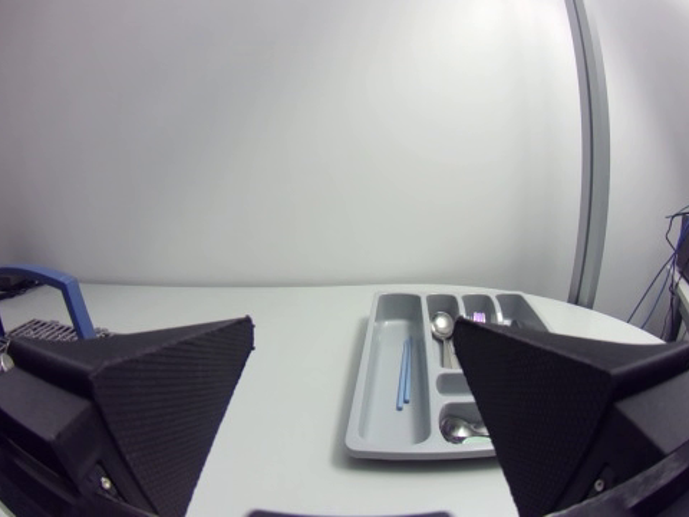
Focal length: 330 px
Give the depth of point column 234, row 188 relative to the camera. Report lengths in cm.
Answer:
76cm
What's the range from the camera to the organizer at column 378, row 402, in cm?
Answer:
38cm
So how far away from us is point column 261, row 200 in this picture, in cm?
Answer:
77cm
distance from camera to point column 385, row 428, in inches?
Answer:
13in
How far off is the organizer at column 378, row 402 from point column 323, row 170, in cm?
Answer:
54cm
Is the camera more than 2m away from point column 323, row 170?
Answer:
nope
